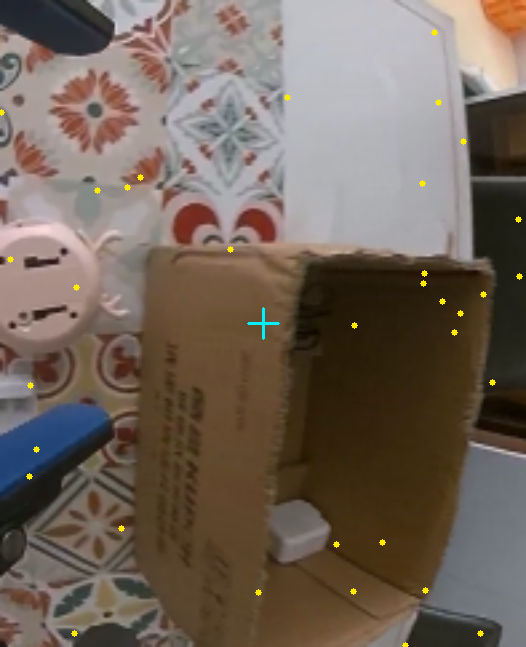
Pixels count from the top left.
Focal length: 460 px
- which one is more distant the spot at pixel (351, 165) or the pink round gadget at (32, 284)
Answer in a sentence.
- Of the spot at pixel (351, 165) and the pink round gadget at (32, 284), the camera is farther from the spot at pixel (351, 165).
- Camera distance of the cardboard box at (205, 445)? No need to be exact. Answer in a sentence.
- The distance from the camera to the cardboard box at (205, 445) comes out to 207 mm.
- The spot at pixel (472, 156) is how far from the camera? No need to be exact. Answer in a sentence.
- The camera is separated from the spot at pixel (472, 156) by 1093 mm.
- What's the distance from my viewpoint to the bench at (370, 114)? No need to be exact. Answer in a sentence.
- In camera coordinates, the bench at (370, 114) has a depth of 392 mm.
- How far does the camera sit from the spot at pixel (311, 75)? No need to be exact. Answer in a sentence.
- The camera depth at the spot at pixel (311, 75) is 345 mm.
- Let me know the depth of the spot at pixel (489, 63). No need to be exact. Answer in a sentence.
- The z-distance from the camera to the spot at pixel (489, 63) is 1026 mm.
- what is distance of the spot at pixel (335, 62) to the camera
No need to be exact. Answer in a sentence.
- From where the picture was taken, the spot at pixel (335, 62) is about 360 mm away.
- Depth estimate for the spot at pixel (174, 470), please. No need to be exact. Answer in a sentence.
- The distance from the camera to the spot at pixel (174, 470) comes out to 237 mm.
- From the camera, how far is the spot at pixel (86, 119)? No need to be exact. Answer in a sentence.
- The depth of the spot at pixel (86, 119) is 245 mm.
